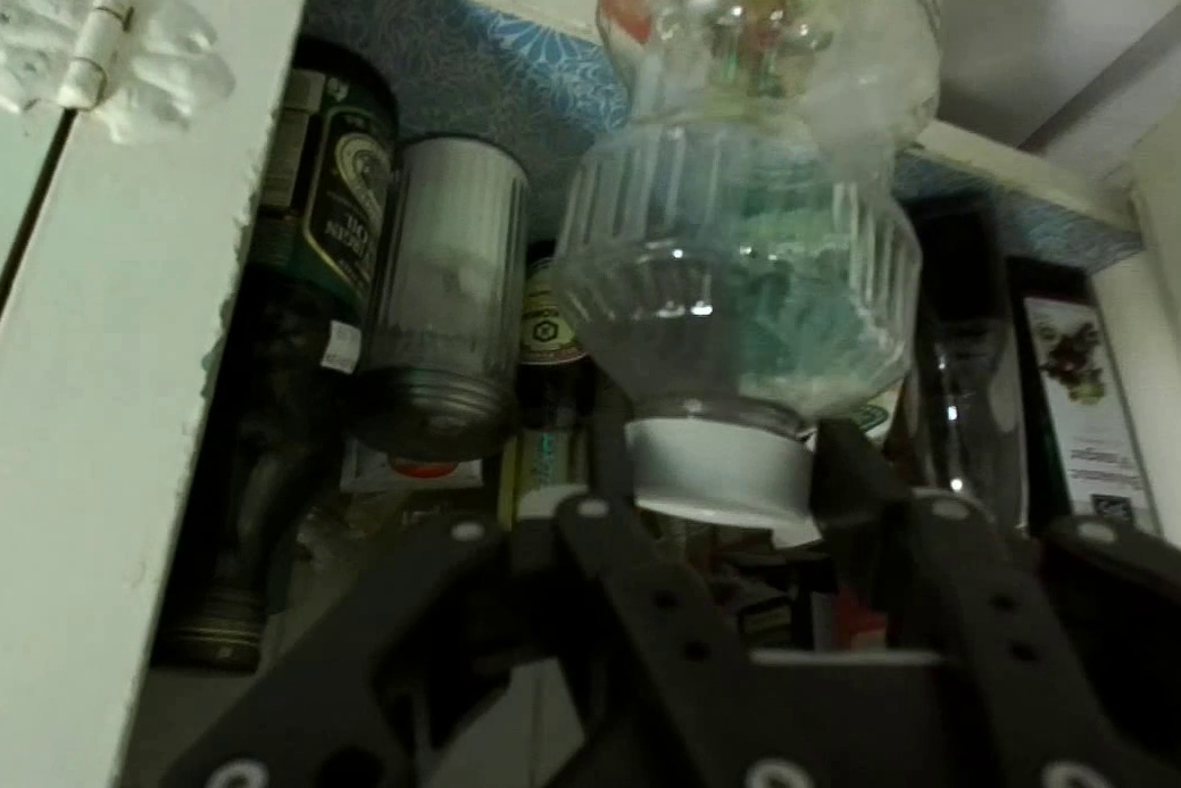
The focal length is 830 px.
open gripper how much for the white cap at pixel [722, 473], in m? I'd say 0.019 m.
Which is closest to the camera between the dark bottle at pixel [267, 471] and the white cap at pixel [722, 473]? It's the white cap.
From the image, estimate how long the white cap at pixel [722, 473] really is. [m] Maybe 0.034 m.
